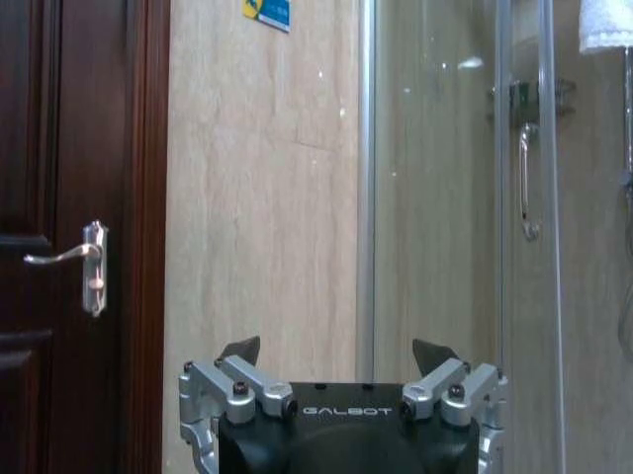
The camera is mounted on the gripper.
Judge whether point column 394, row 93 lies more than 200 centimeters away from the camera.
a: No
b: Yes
a
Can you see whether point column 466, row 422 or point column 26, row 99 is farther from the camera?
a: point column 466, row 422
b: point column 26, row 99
b
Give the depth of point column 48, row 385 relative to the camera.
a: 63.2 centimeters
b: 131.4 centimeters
a
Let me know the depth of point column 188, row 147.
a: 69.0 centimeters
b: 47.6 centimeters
a
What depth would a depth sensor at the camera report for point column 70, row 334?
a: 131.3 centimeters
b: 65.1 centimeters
b
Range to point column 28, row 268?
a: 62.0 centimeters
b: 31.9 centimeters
a
